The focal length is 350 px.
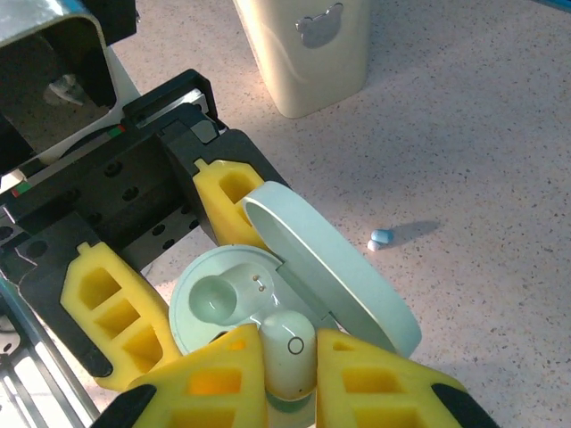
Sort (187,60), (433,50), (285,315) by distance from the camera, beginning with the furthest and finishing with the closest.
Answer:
(187,60)
(433,50)
(285,315)

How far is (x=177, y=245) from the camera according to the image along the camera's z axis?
1.346 ft

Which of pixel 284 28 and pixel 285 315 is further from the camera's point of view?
pixel 284 28

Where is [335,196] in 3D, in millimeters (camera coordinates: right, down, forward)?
(54, -24, 396)

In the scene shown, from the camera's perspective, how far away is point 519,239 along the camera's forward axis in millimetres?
342

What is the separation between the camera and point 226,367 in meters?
0.070

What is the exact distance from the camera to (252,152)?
126 mm

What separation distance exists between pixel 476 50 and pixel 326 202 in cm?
27.5

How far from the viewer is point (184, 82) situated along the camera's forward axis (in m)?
0.137

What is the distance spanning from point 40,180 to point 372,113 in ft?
1.251

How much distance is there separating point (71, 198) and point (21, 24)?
0.064m

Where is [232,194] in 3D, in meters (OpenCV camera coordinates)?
(-0.020, -0.008, 0.127)

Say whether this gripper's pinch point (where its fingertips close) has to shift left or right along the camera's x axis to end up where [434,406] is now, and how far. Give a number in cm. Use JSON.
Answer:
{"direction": "right", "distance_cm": 2.2}

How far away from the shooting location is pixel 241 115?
1.517ft

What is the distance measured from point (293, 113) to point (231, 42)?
0.178 metres

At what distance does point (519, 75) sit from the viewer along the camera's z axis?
408 mm

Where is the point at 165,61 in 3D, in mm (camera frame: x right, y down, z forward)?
(-185, -239, 529)

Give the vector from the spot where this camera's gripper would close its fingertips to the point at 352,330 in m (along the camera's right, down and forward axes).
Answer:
(0.019, 0.000, 0.015)

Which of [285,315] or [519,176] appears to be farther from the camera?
[519,176]

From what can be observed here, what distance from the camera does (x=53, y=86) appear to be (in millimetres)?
77

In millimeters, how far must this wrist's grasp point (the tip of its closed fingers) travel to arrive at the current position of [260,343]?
16

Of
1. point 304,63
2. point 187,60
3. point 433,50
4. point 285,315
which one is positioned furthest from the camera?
point 187,60

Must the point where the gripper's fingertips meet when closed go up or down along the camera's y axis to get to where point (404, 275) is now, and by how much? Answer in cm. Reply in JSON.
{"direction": "down", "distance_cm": 2.4}

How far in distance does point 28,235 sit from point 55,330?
0.032 metres

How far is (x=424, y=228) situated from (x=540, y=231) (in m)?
0.109

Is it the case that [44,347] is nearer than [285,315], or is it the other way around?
[285,315]

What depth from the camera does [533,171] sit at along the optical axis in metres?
0.364
